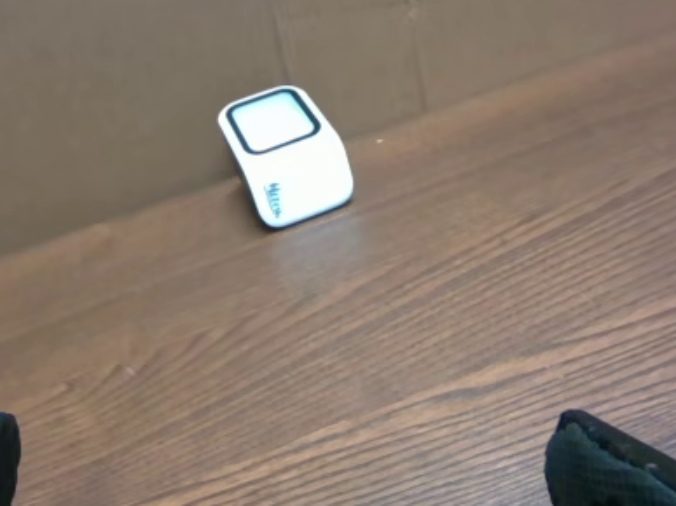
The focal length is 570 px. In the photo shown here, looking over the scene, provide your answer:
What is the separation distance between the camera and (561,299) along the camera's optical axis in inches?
14.19

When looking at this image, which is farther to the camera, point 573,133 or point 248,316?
point 573,133

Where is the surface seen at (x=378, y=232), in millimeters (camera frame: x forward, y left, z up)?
(464, -31, 16)

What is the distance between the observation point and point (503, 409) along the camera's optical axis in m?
0.301

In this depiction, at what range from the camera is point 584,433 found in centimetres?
9.1

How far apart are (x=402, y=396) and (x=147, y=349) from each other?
7.35 inches

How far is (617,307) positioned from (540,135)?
0.247 meters

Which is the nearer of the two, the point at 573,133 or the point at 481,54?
the point at 573,133

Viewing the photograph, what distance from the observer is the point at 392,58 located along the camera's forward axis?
0.623 metres

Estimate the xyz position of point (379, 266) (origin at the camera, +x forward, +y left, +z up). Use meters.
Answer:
(0.426, -0.030, -0.009)

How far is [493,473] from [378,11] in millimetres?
478

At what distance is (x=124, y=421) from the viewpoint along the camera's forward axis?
341 mm

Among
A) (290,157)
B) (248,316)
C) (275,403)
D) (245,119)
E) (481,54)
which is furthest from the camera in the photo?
(481,54)

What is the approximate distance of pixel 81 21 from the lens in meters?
0.511

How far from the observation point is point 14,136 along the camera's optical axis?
0.541m

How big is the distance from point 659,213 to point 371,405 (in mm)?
249

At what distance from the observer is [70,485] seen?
0.307 meters

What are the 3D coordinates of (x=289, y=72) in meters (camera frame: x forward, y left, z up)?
(0.595, 0.053, 0.192)

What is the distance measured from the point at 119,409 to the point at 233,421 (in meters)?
0.082

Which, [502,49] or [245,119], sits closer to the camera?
[245,119]

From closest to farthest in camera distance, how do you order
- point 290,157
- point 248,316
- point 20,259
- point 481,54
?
point 248,316, point 290,157, point 20,259, point 481,54

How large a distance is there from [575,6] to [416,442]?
0.570 metres

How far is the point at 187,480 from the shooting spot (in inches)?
11.69
